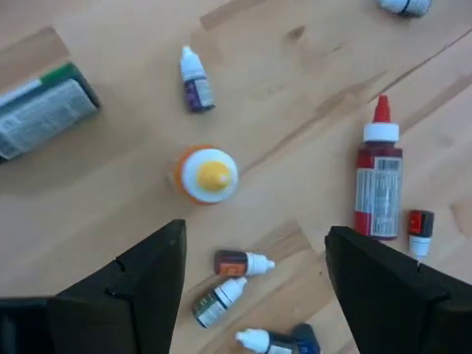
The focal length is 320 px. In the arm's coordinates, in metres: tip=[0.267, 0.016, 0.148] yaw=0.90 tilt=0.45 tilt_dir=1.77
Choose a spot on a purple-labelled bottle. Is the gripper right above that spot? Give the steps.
Purple-labelled bottle: pixel (199, 93)
Spot straight below the gripper: (189, 206)
Error right in the picture ≈ 0.004 m
Error up in the picture ≈ 0.082 m
Picture right, in the arm's axes = (cos(yaw), sin(yaw)) = (cos(0.90), sin(0.90)) = (0.622, 0.783)
Picture up, in the arm's axes = (-sin(yaw), cos(yaw)) = (-0.783, 0.622)
Move = error right · picture right + error up · picture up = 0.004 · (0.622, 0.783) + 0.082 · (-0.783, 0.622) = (-0.062, 0.054) m
New position = tip + move = (0.267, 0.016) + (-0.062, 0.054) = (0.205, 0.070) m
Distance to move = √((-0.062)² + 0.054²) = 0.082 m
Lined up (within 0.02 m)? 0.082 ≥ 0.02, so no
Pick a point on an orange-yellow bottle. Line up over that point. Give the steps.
Orange-yellow bottle: pixel (205, 171)
Spot straight below the gripper: (189, 206)
Error right in the picture ≈ -0.010 m, after correcting for the viewing angle (in raw pixels, the point is right of the landing spot)
Error up in the picture ≈ 0.024 m
Picture right, in the arm's axes = (cos(yaw), sin(yaw)) = (cos(0.90), sin(0.90)) = (0.622, 0.783)
Picture up, in the arm's axes = (-sin(yaw), cos(yaw)) = (-0.783, 0.622)
Move = error right · picture right + error up · picture up = -0.010 · (0.622, 0.783) + 0.024 · (-0.783, 0.622) = (-0.025, 0.007) m
New position = tip + move = (0.267, 0.016) + (-0.025, 0.007) = (0.242, 0.023) m
Distance to move = √((-0.025)² + 0.007²) = 0.026 m
Lined up already (within 0.02 m)? 0.026 ≥ 0.02, so no
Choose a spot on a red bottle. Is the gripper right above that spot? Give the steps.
Red bottle: pixel (380, 156)
Spot straight below the gripper: (189, 206)
Error right in the picture ≈ 0.146 m
Error up in the picture ≈ 0.038 m
Picture right, in the arm's axes = (cos(yaw), sin(yaw)) = (cos(0.90), sin(0.90)) = (0.622, 0.783)
Picture up, in the arm's axes = (-sin(yaw), cos(yaw)) = (-0.783, 0.622)
Move = error right · picture right + error up · picture up = 0.146 · (0.622, 0.783) + 0.038 · (-0.783, 0.622) = (0.061, 0.138) m
New position = tip + move = (0.267, 0.016) + (0.061, 0.138) = (0.328, 0.154) m
Distance to move = √(0.061² + 0.138²) = 0.151 m
Lined up (within 0.02 m)? 0.151 ≥ 0.02, so no
